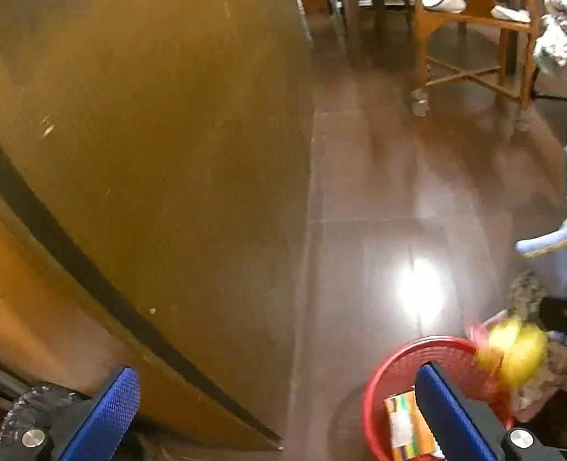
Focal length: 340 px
Question: What's the range from the camera to the wooden chair near 470,16?
A: 125 cm
B: 52 cm
C: 80 cm
D: 33 cm
Answer: C

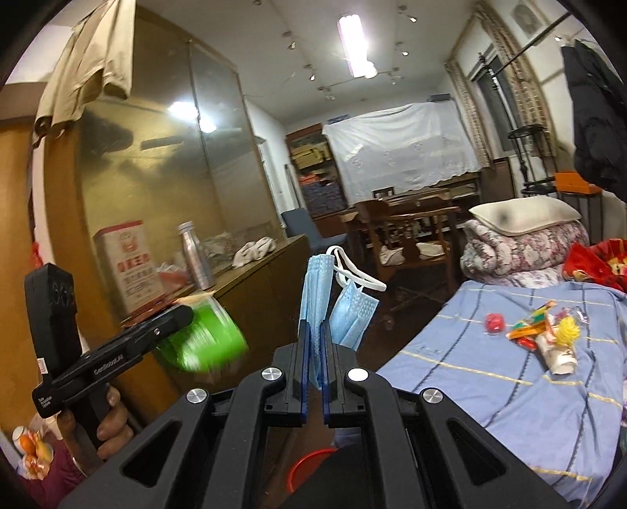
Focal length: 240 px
Question: What's the range from the camera to the blue mask near 315,289?
A: 13 cm
B: 21 cm
Answer: A

